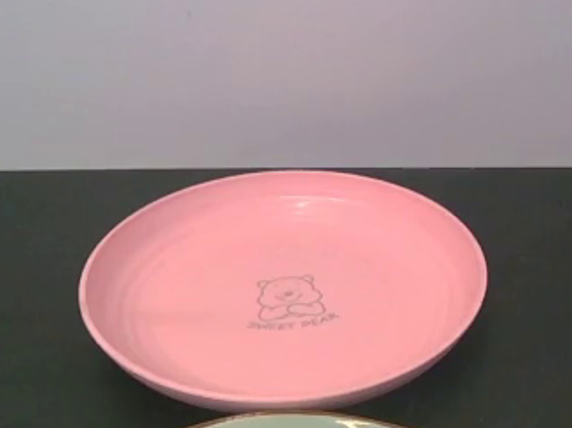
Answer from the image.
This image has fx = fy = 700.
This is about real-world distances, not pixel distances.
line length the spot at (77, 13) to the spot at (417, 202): 10 inches
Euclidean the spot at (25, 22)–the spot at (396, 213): 11 inches
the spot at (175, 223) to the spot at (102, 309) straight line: 3 inches
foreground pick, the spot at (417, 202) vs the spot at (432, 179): The spot at (417, 202)
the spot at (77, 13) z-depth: 18 inches
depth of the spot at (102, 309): 13 inches
